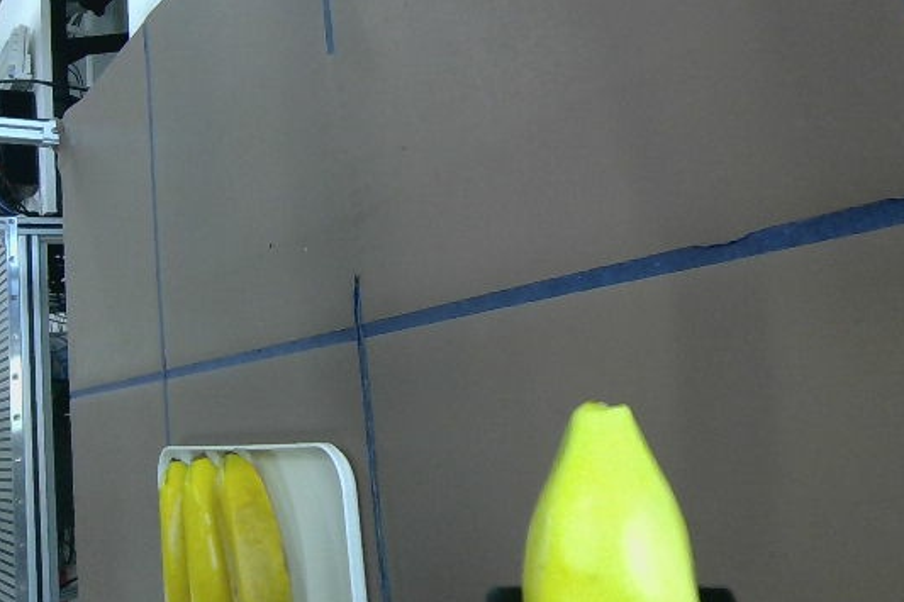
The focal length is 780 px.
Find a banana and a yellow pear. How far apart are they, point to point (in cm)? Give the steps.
Banana: pixel (253, 535), depth ≈ 60.9 cm
Yellow pear: pixel (608, 540), depth ≈ 12.9 cm
Offset in the image plane ≈ 30.6 cm
Depth offset = 60.9 − 12.9 = 48.0 cm
Total distance = √(offset in the image plane² + depth offset²) = √(30.6² + 48.0²) = 56.9 cm
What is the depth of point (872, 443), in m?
0.28
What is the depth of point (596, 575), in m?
0.12
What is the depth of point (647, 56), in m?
0.36
